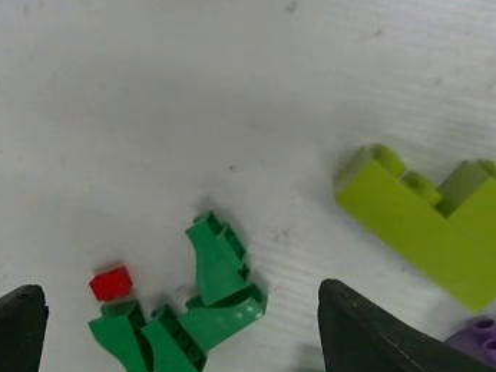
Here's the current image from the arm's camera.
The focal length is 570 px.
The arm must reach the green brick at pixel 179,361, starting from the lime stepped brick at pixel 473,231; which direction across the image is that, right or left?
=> left
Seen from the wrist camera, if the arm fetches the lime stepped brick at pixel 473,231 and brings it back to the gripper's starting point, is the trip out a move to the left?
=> no
